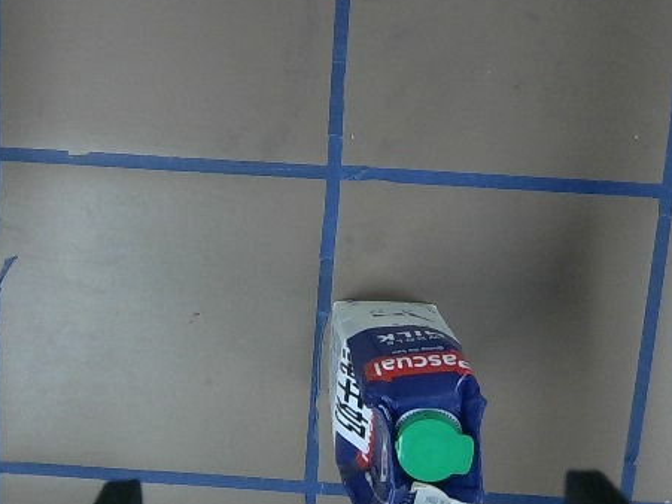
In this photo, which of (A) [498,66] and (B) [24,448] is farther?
(B) [24,448]

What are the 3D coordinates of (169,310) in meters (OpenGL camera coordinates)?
(-0.123, -0.043, -0.504)

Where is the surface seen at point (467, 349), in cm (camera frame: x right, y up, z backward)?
(9.6, -7.1, -51.5)

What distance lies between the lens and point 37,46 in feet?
1.54

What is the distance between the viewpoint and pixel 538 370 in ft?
1.70

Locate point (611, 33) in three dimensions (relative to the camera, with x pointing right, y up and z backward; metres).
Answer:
(0.188, 0.149, -0.481)

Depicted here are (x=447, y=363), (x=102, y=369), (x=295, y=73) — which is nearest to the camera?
(x=447, y=363)

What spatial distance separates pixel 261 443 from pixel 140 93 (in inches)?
10.70

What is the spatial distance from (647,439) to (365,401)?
0.988 ft

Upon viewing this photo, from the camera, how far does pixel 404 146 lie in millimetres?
490

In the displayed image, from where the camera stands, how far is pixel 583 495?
5.44 inches

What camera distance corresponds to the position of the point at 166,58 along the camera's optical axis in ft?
1.56

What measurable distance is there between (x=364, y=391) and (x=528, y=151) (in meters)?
0.24

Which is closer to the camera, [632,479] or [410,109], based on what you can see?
[410,109]

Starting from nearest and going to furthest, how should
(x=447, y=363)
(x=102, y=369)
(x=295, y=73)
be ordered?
(x=447, y=363)
(x=295, y=73)
(x=102, y=369)

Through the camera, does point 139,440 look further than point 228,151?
Yes

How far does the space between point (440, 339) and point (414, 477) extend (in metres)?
0.07

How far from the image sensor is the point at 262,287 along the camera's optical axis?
0.50 metres

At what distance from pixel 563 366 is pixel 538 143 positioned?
6.43 inches

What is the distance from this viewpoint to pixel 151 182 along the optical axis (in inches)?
19.23

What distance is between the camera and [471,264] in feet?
1.66

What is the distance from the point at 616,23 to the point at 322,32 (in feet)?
0.66

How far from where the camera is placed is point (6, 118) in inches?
18.83
